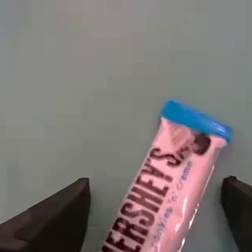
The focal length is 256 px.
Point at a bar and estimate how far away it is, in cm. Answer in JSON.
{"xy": [156, 208], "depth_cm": 10.1}
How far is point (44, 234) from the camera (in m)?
0.064
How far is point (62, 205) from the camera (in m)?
0.077
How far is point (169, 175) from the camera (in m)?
0.104
